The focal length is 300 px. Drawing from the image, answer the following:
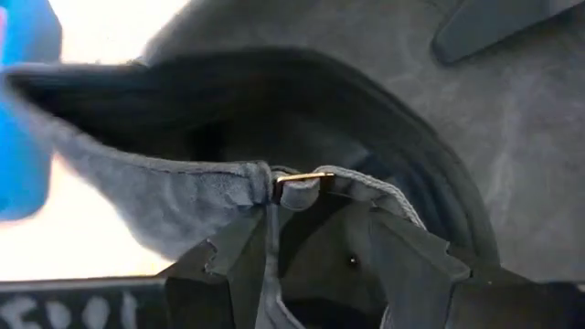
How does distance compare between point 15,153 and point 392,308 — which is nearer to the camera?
point 392,308

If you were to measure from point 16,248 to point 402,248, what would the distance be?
10.06 inches

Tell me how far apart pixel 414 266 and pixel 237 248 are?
0.044 metres

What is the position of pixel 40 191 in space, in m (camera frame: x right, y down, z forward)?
(-0.181, 0.017, 0.208)

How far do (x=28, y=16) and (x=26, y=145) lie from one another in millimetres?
96

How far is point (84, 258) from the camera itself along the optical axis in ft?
0.688

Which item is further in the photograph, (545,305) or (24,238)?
(24,238)

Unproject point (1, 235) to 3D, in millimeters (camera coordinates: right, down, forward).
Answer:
(-203, 47, 203)

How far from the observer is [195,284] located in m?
0.044

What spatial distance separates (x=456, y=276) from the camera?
61 mm

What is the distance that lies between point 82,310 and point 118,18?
29.5cm

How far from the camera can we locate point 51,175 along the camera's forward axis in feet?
0.714

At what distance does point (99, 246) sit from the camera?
21.3 cm

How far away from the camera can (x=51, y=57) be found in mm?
227

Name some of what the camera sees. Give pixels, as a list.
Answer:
- small brass buckle [303,178]

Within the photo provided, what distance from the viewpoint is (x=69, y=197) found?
8.52 inches

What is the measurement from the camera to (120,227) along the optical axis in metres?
0.219

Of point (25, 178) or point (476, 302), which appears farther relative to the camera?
point (25, 178)
